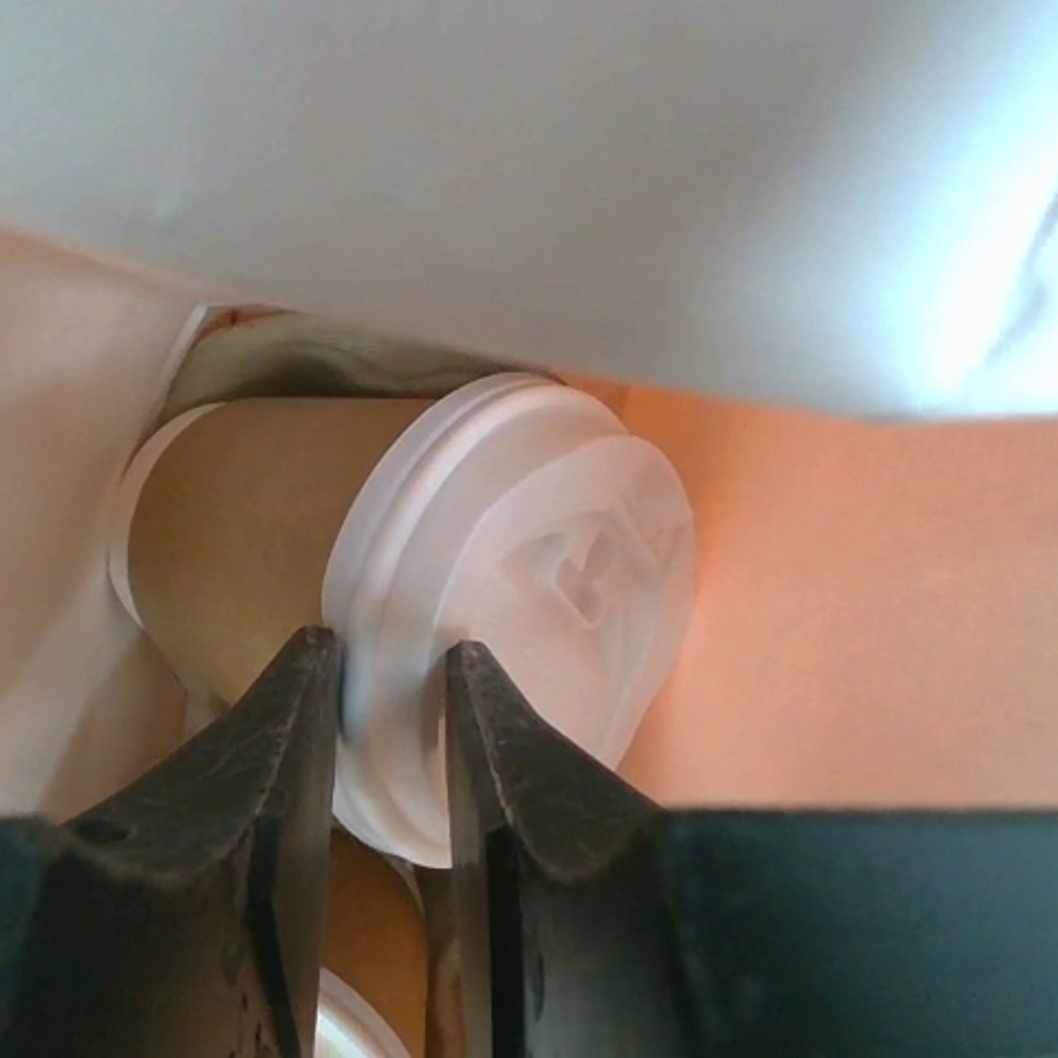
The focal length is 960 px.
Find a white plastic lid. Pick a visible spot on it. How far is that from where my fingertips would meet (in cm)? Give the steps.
Where the fingertips would meet: pixel (389, 656), depth ≈ 14.9 cm
White plastic lid: pixel (514, 541), depth ≈ 15.2 cm
Ahead = object depth - fingertip depth = 15.2 - 14.9 = 0.3 cm
Right of the fingertips ≈ 2.0 cm
Down from the fingertips ≈ -1.8 cm
Straight-line distance = √(ahead² + right² + down²) = √(0.3² + 2.0² + (-1.8)²) = 2.7 cm
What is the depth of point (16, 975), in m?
0.034
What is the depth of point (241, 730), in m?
0.102
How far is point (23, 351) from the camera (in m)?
0.225
